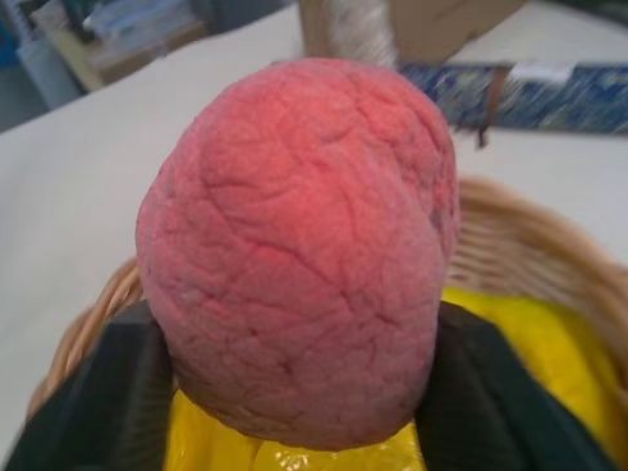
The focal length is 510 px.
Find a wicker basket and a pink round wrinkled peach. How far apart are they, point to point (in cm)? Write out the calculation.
Wicker basket: at (518, 250), depth ≈ 20.7 cm
Pink round wrinkled peach: at (297, 227), depth ≈ 6.8 cm
Offset in the image plane ≈ 10.4 cm
Depth offset = 20.7 − 6.8 = 13.9 cm
Distance = √(offset in the image plane² + depth offset²) = √(10.4² + 13.9²) = 17.4 cm
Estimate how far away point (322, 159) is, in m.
0.07
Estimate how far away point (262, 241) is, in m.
0.07
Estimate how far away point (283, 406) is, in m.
0.08
